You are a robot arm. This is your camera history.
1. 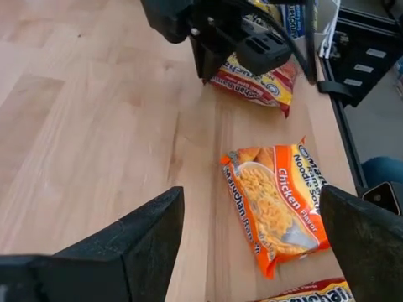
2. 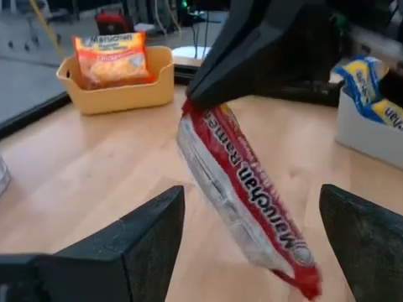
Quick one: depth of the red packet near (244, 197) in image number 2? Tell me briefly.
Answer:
Estimated at 15.9 cm.
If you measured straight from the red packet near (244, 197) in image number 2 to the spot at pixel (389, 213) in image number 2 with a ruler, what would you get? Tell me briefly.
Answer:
My estimate is 9.1 cm.
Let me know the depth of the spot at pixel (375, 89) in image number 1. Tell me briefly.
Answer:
About 183.6 cm.
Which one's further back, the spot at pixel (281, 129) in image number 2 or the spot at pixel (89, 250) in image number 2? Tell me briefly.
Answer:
It would be the spot at pixel (281, 129) in image number 2.
